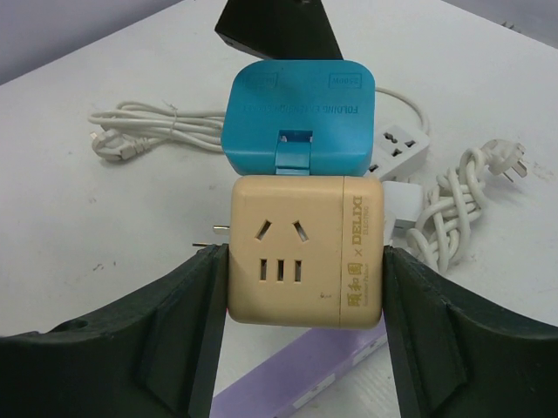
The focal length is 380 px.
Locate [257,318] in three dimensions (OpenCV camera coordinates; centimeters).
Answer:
(-0.7, 4.0, 13.8)

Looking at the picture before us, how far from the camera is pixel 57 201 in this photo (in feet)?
1.385

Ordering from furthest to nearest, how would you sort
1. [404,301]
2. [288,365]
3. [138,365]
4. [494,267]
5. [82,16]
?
1. [82,16]
2. [494,267]
3. [288,365]
4. [404,301]
5. [138,365]

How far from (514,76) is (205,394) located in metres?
0.510

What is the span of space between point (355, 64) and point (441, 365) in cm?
13.0

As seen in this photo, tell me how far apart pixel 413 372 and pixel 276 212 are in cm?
6.8

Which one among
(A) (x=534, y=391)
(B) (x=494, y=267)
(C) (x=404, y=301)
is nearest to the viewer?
(A) (x=534, y=391)

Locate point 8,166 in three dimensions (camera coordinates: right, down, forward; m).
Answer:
(-0.312, -0.049, 0.463)

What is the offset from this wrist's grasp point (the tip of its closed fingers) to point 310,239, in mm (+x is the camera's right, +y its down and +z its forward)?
(1, -7, -14)

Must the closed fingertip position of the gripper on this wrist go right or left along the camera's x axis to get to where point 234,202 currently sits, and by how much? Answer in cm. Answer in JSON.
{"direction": "left", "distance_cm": 2.6}

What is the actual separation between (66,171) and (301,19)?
35.5cm

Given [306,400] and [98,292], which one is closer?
[306,400]

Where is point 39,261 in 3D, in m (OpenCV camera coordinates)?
(-0.228, 0.051, 0.380)

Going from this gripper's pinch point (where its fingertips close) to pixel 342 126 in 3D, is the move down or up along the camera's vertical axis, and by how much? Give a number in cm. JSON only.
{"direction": "up", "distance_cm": 5.2}

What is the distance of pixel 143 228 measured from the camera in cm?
38.6

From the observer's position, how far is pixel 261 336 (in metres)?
0.309

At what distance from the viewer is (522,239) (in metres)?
0.324

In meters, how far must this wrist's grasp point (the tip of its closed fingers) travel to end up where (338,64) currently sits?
0.086

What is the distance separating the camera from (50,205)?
1.379ft

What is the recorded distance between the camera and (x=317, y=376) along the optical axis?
0.782ft

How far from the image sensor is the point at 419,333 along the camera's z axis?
94mm

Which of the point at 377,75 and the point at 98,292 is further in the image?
the point at 377,75

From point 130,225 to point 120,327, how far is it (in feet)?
1.112

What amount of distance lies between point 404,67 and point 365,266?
426 mm

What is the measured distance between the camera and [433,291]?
0.301 ft

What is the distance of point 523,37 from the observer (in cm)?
48.9

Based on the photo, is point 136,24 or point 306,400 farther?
point 136,24
